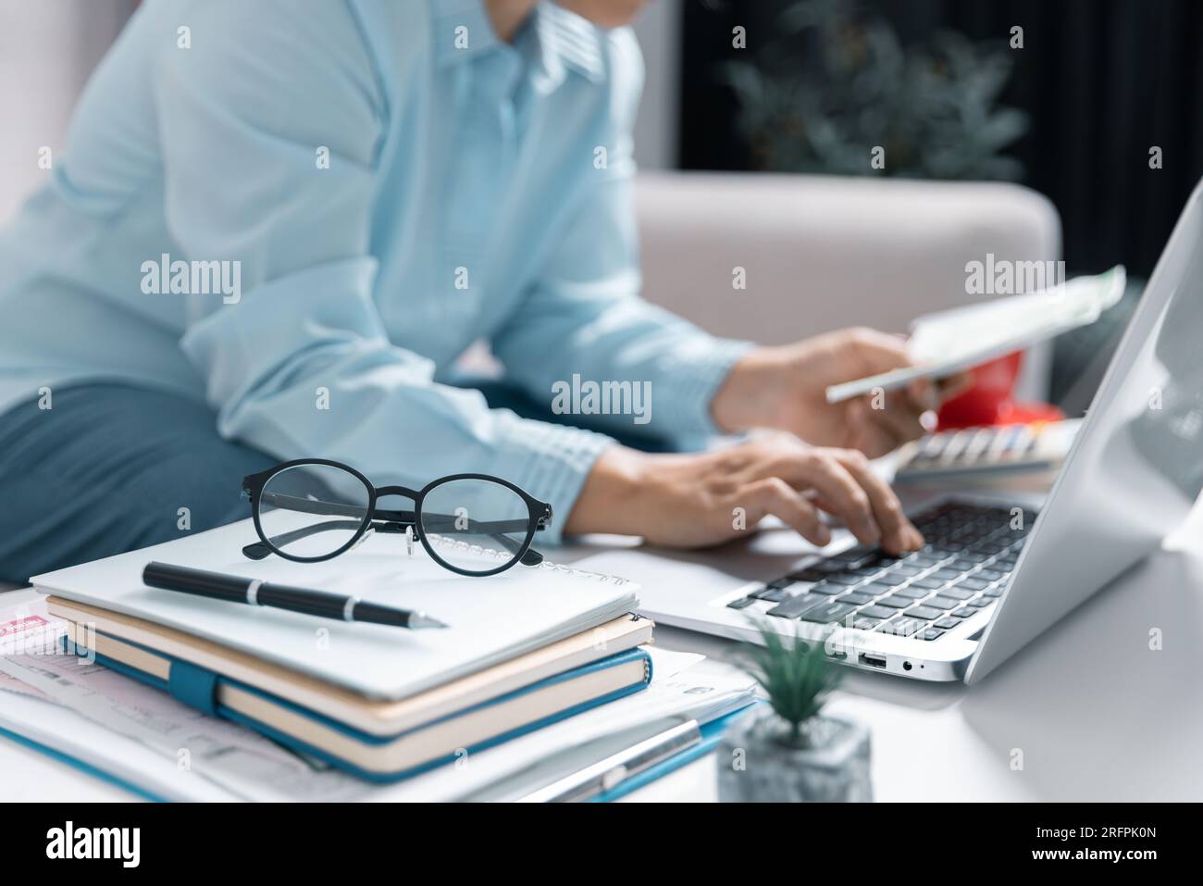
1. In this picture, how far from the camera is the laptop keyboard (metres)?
0.942m
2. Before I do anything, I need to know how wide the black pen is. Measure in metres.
0.009m
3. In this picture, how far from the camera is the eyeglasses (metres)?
0.819m
